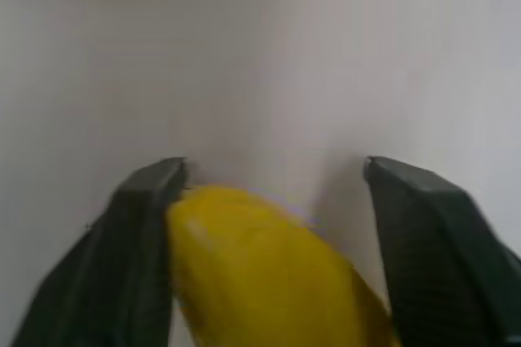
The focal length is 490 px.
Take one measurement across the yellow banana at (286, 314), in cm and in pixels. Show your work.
True size ≈ 3.0 cm
Edge pixels: (197, 346), (367, 287)
Size in the image = √((367 − 197)² + (346 − 287)²) = 180 px
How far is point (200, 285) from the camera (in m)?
0.077
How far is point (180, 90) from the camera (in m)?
0.109
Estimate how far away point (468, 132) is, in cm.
10.8
